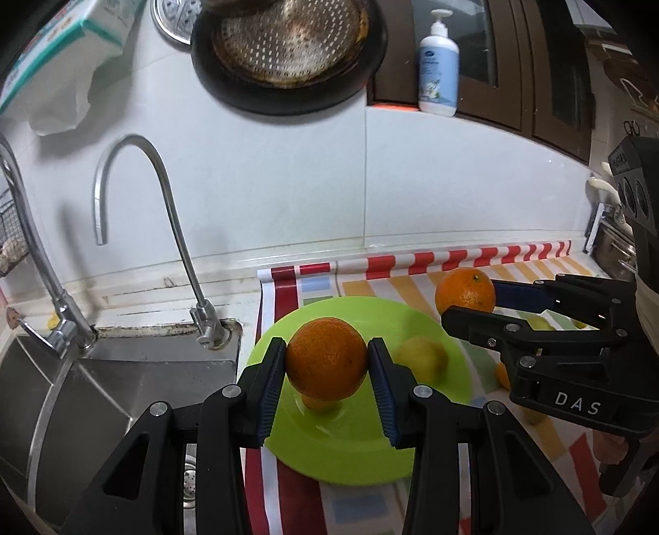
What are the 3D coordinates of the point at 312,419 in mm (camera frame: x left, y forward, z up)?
(12, 200, -124)

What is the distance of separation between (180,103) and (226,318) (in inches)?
11.66

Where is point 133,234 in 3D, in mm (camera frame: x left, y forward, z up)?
(296, 300, 69)

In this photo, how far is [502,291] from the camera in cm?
14.2

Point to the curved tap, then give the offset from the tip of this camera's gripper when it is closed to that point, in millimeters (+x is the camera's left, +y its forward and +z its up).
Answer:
(173, 218), offset (150, 79, 95)

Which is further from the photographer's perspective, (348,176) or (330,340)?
(348,176)

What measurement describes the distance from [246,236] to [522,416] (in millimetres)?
410

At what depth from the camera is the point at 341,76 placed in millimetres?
207

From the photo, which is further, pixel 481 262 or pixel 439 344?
pixel 481 262

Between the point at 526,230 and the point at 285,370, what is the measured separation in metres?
0.552

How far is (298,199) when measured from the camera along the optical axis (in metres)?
0.321

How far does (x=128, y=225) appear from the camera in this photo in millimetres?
290

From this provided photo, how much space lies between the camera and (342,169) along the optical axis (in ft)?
1.006

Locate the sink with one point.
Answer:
[124,383]

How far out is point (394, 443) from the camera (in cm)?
6.5

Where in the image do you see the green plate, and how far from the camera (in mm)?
[354, 453], 168 mm

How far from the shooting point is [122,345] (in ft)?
0.952

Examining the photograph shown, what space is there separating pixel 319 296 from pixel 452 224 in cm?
24.7

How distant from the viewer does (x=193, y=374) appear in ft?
0.873

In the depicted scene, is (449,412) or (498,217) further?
(498,217)
